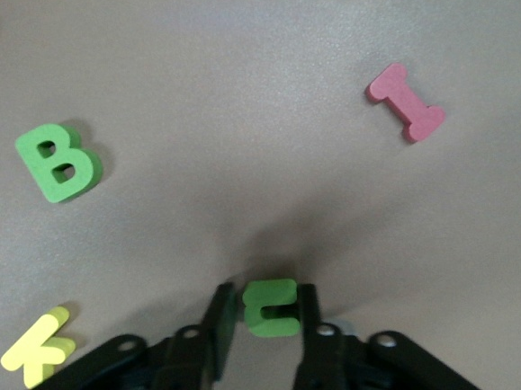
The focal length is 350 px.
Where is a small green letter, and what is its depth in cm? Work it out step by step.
Pixel: (47, 164)
Edge pixels: (40, 126), (81, 192)
Span in the image = √((81 − 40)² + (192 − 126)²) = 78 px
Actual span ≈ 3.2 cm
Depth = focal length × actual span / span in the image = 350 × 3.2 / 78 = 14.4 cm
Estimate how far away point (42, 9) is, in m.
0.143
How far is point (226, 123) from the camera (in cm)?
14.8
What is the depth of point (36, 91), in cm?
14.7
